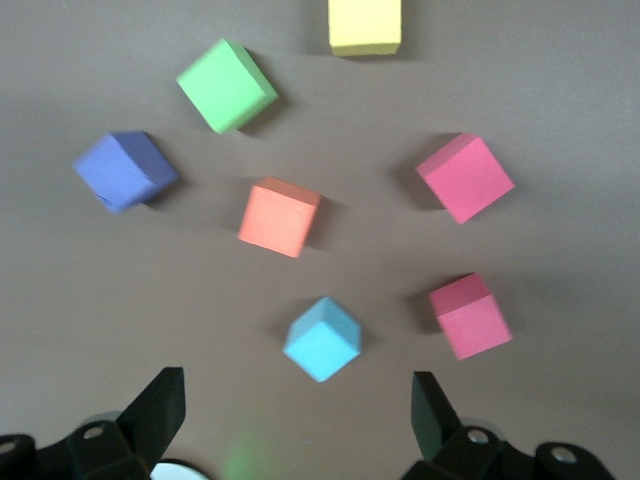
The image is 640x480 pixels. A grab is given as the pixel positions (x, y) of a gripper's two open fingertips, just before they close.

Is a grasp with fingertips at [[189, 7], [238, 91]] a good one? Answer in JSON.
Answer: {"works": false, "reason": "finger_hits_object"}

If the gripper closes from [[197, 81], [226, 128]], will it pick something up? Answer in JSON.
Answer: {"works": false, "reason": "too_narrow"}

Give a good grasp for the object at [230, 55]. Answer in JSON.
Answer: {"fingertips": [[203, 121], [261, 55]]}

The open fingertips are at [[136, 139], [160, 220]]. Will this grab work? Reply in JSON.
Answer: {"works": false, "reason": "finger_hits_object"}

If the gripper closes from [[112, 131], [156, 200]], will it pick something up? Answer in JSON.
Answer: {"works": true}

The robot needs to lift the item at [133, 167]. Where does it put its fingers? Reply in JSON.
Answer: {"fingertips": [[118, 128], [144, 209]]}

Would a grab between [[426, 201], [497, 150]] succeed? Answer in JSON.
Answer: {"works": true}

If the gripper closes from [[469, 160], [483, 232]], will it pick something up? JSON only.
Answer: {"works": false, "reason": "finger_hits_object"}

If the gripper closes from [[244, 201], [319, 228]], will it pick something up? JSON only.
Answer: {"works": true}

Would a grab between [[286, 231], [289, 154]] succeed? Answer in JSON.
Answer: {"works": false, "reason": "finger_hits_object"}

